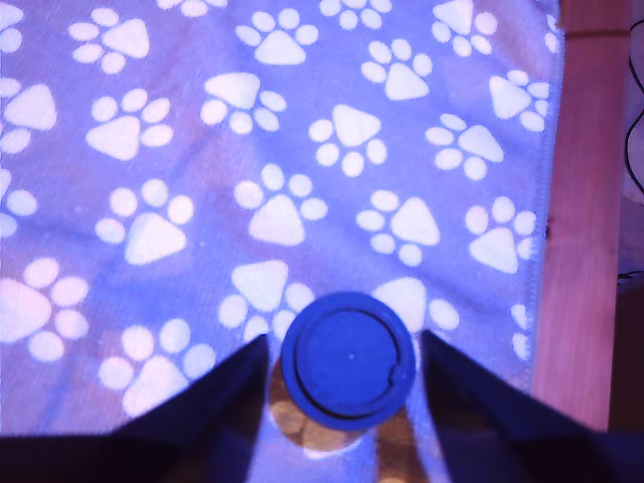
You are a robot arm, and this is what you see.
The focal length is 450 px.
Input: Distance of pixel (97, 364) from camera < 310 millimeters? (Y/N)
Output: Y
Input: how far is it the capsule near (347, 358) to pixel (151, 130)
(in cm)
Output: Roughly 11.7 centimeters in a straight line.
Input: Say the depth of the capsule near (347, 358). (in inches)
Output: I'd say 4.6 inches.
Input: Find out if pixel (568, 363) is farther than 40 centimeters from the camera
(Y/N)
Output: N
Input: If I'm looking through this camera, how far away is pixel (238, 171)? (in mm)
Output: Looks like 169 millimeters.
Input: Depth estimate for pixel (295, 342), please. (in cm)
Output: Roughly 12.0 centimeters.
